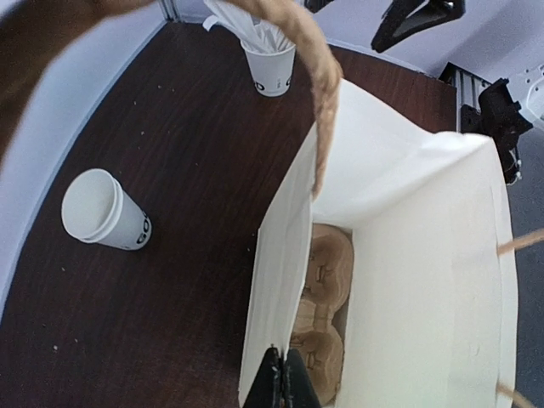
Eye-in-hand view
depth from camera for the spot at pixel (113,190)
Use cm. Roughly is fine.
The spot at pixel (113,190) sits about 30 centimeters away.
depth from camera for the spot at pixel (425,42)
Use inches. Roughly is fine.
I'd estimate 19 inches.
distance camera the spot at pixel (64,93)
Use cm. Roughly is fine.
Depth: 43 centimeters.
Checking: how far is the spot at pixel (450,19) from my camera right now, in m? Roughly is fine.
Close to 0.14 meters.
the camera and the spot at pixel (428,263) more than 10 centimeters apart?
yes
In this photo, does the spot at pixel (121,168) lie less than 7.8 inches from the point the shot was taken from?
no
